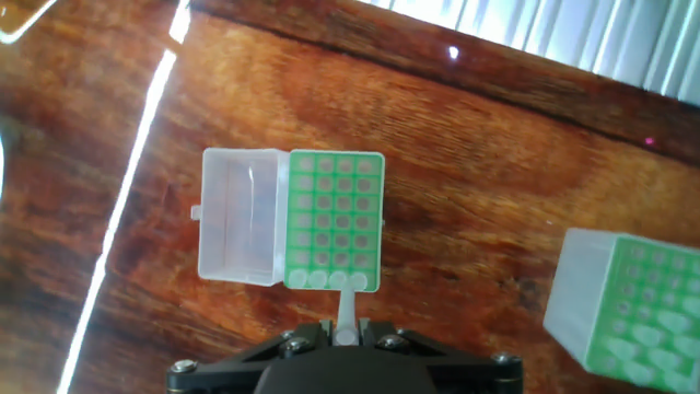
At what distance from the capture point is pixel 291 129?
0.580 metres

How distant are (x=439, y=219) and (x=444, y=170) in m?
0.057

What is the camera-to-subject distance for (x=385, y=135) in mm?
575

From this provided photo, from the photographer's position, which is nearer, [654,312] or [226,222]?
[654,312]

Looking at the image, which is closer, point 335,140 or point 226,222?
point 226,222

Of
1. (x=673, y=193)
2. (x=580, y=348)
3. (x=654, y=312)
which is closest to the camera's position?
(x=654, y=312)

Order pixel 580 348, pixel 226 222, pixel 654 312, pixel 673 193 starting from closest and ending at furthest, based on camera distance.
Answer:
pixel 654 312 < pixel 580 348 < pixel 226 222 < pixel 673 193

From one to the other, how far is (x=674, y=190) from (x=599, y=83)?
0.147 meters

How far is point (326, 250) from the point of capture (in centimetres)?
44.0

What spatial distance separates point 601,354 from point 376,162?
25.9 cm

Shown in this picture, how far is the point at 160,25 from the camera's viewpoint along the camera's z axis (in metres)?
0.586

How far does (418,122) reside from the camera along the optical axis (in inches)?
22.57

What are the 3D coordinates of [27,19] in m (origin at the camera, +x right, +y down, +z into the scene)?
(-0.390, -0.208, 0.592)

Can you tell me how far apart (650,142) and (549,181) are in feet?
0.393

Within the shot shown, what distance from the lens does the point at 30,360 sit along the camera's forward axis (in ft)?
1.958

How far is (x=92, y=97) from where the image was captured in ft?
1.933

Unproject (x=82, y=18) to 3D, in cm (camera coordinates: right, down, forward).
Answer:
(-32.1, -20.7, 58.9)

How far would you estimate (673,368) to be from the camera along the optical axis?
420 millimetres

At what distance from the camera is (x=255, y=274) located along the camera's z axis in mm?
512

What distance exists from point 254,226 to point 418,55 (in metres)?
0.271

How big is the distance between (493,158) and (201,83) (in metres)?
0.352

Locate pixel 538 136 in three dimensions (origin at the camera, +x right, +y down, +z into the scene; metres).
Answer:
(0.212, -0.065, 0.567)

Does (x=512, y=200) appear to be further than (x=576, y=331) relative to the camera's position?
Yes
